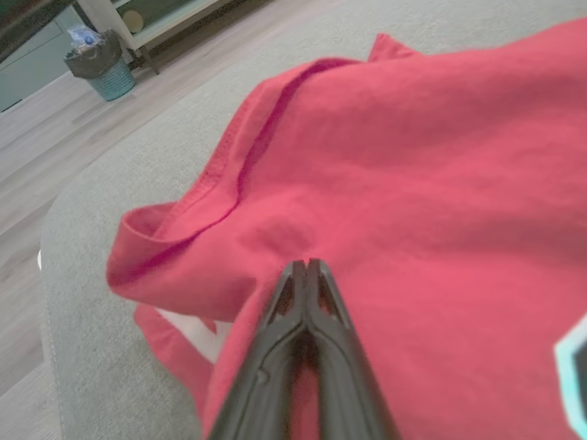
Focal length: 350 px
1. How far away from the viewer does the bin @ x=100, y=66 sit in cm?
167.1 cm.
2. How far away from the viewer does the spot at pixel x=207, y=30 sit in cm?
208.3 cm.
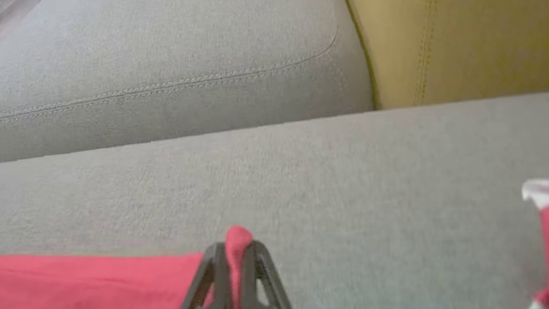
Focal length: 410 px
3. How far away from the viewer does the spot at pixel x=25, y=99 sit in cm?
48.6 cm.
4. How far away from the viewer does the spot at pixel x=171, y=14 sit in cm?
54.4 cm.
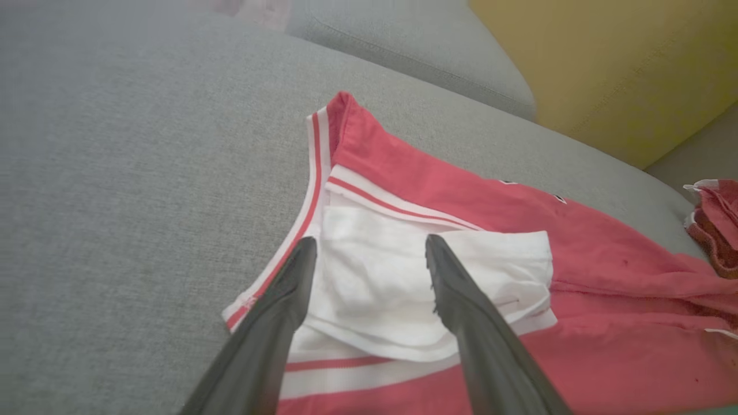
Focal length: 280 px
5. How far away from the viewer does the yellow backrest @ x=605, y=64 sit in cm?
55.0 cm.
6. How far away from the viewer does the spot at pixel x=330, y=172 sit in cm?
18.1 cm.
